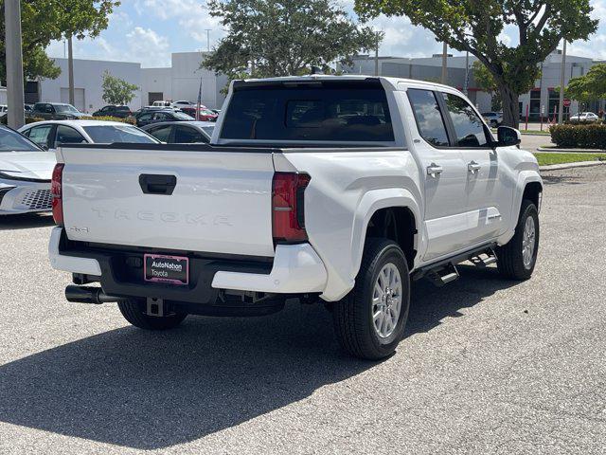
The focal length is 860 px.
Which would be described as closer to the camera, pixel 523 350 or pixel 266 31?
pixel 523 350

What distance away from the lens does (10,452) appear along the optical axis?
14.6 ft

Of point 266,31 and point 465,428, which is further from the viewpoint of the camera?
point 266,31

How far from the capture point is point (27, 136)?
16.1 meters

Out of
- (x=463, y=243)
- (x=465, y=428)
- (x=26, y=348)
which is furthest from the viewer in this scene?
(x=463, y=243)

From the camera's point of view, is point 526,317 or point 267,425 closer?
point 267,425

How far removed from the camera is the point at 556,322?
7.28 m

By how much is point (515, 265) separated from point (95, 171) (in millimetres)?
4909

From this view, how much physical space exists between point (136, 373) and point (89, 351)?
2.32 ft

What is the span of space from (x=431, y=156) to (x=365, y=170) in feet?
4.23

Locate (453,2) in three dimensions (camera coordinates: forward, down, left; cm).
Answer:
(2397, -630, -420)

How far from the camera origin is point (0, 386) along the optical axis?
5527 mm

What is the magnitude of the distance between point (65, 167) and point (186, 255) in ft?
3.70

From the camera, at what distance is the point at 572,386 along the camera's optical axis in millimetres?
5586

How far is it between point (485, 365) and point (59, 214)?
3176 mm

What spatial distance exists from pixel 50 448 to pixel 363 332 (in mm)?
2218

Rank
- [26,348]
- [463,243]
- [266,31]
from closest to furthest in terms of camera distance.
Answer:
[26,348] → [463,243] → [266,31]

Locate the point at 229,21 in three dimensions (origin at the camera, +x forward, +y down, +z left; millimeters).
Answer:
(43094, -10368, 3694)

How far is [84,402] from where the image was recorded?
206 inches

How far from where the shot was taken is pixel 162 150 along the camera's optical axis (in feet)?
18.0

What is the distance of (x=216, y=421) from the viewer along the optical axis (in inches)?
194

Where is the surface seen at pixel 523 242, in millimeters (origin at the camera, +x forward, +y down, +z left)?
(9039, 155, -2325)

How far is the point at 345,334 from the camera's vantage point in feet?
19.3
